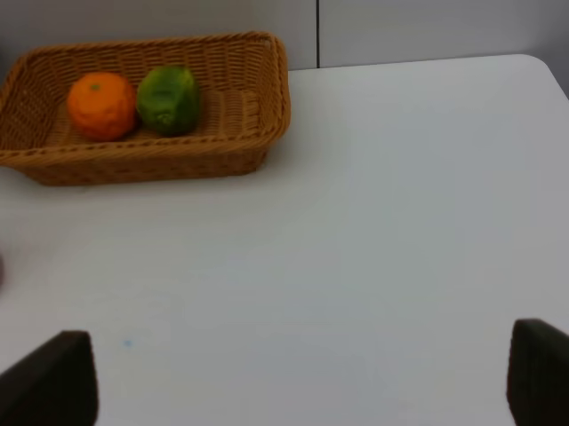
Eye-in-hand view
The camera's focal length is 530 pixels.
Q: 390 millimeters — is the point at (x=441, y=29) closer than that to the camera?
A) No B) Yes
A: A) No
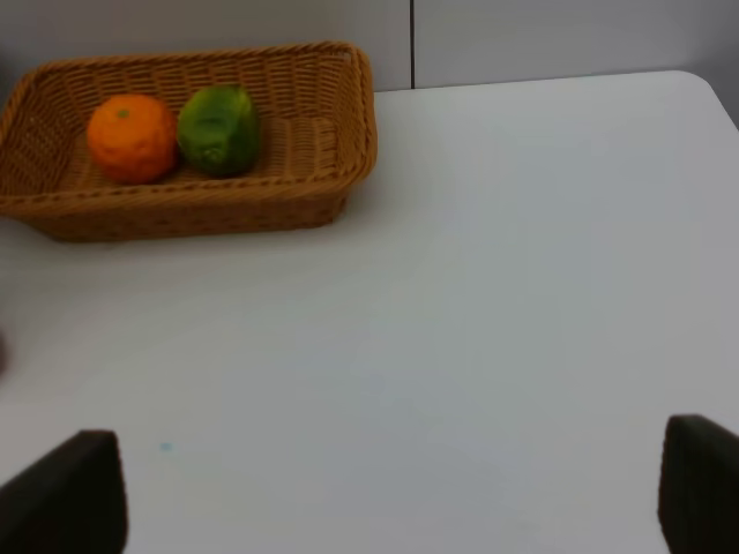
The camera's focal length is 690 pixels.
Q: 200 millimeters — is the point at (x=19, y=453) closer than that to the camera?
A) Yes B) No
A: B) No
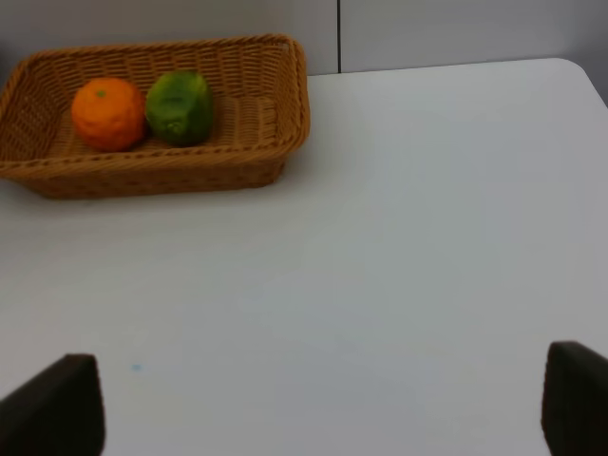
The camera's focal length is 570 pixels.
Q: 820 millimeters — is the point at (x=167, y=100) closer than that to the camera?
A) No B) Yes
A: B) Yes
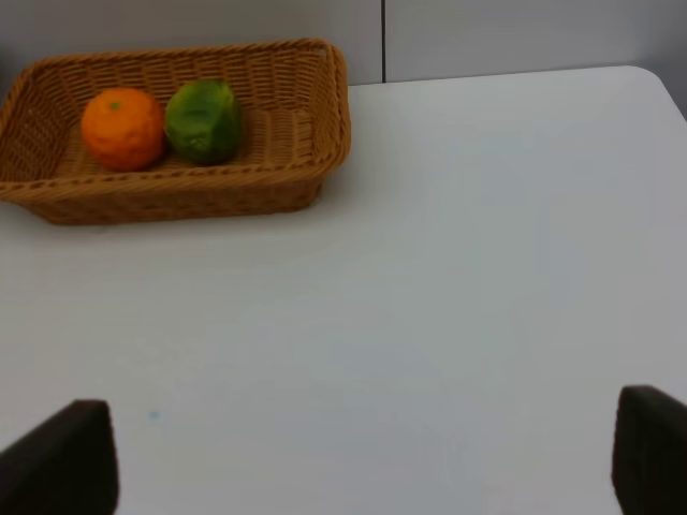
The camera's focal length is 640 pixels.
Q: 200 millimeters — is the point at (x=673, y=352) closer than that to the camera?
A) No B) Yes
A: A) No
